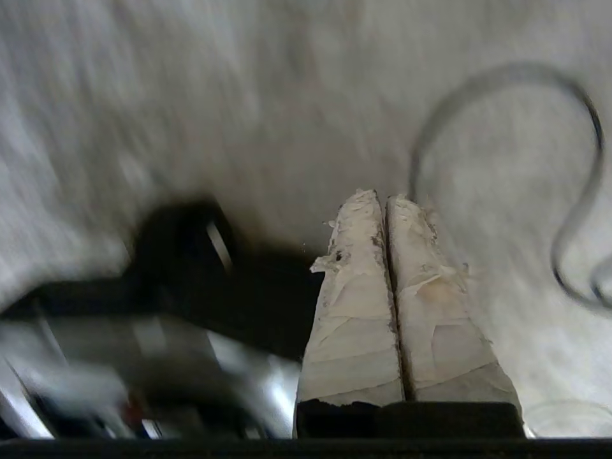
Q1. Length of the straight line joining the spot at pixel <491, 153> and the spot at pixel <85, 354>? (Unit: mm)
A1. Around 441 mm.

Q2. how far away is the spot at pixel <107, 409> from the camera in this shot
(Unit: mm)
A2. The spot at pixel <107, 409> sits about 420 mm away.

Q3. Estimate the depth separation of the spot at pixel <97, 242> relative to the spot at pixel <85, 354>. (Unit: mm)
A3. The gap is 294 mm.

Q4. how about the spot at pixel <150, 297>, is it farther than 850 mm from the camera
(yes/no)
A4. No

